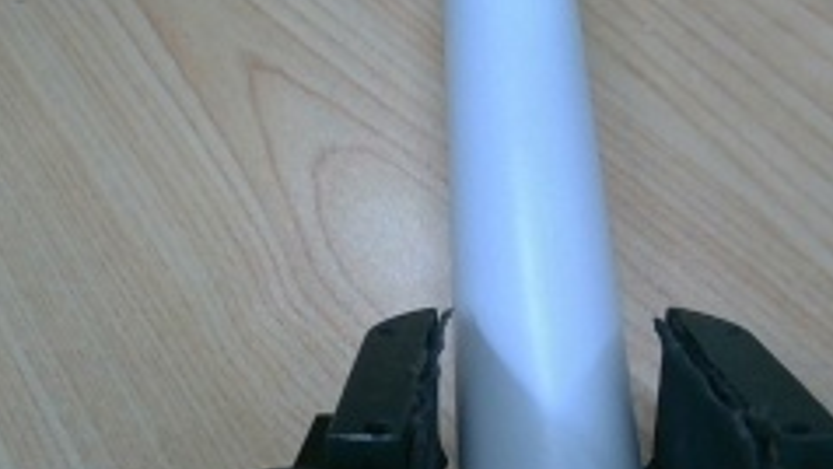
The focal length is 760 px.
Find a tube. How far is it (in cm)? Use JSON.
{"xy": [551, 467], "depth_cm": 8.7}
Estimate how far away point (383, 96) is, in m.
0.149
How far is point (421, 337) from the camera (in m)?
0.092
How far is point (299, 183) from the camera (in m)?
0.143
